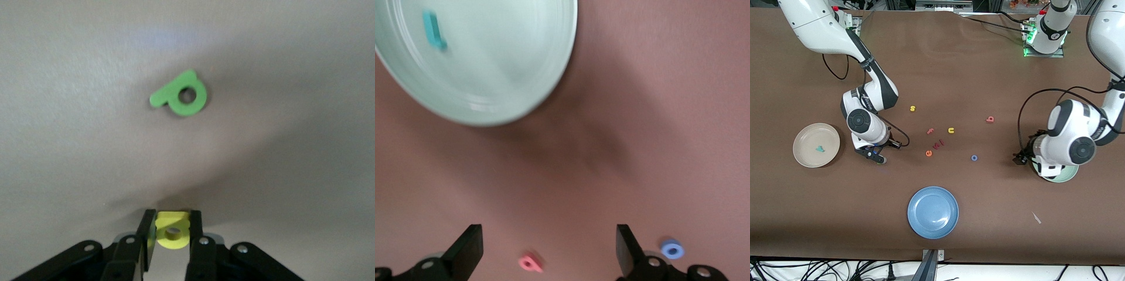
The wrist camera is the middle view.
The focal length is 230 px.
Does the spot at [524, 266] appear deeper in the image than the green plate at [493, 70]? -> Yes.
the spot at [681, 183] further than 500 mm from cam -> No.
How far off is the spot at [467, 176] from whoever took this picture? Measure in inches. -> 11.3 in.
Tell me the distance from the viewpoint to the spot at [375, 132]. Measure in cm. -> 28.6 cm.
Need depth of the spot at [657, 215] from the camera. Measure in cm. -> 26.1 cm.
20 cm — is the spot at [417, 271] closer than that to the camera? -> Yes.
